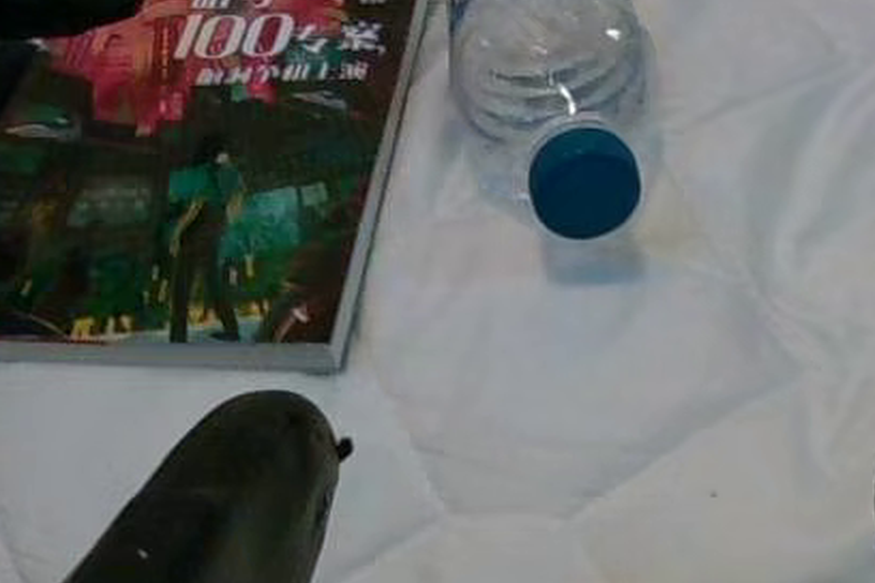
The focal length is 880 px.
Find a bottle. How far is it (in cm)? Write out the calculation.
Position in the image: (550, 39)
Edges: (450, 63), (649, 53)
Size in the image = √((649 − 450)² + (63 − 53)²) = 199 px
Real size ≈ 6.4 cm
Distance from the camera = focal length × real size ÷ size in the image = 880 × 6.4 ÷ 199 = 28.3 cm
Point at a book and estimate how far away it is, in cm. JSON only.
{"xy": [168, 202], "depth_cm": 28.8}
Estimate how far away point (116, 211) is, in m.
0.289
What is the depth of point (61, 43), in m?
0.335
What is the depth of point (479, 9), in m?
0.271
